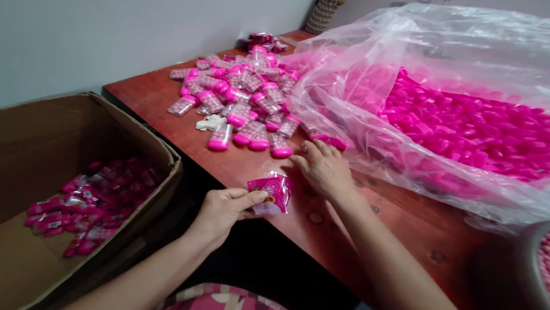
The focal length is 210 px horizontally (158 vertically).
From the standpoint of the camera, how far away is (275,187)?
1.079 feet

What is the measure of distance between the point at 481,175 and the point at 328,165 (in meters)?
0.230

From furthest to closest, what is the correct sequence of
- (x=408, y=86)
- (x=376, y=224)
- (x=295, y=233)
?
(x=408, y=86)
(x=295, y=233)
(x=376, y=224)

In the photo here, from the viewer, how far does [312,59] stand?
44.3 centimetres

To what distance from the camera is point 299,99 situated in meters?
0.433

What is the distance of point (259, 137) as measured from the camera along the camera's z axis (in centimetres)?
43.9

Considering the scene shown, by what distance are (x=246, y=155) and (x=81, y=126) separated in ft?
1.419

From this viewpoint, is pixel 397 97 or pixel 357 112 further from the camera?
pixel 397 97

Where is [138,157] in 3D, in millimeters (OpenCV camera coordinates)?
(-469, 14, 692)

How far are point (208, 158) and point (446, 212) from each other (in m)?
0.472

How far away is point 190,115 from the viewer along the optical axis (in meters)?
0.433

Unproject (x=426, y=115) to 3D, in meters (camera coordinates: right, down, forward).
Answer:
(0.306, -0.110, 0.456)

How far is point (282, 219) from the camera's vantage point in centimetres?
37.7

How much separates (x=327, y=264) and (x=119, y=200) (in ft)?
2.121

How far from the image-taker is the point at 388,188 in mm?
465

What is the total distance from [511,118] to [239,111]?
0.592 m

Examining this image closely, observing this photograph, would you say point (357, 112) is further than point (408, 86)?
No

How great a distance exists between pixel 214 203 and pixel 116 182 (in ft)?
1.810

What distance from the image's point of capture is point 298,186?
41.8 centimetres

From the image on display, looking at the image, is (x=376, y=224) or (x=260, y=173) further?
(x=260, y=173)

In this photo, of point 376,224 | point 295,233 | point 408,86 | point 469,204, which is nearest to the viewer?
point 376,224

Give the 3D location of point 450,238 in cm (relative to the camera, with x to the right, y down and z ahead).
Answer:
(29.9, 18.3, 43.8)

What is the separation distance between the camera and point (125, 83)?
0.436m
